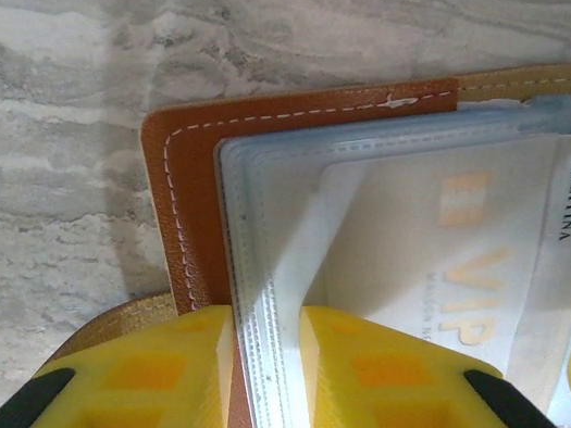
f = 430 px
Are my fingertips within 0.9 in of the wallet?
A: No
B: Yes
A: No
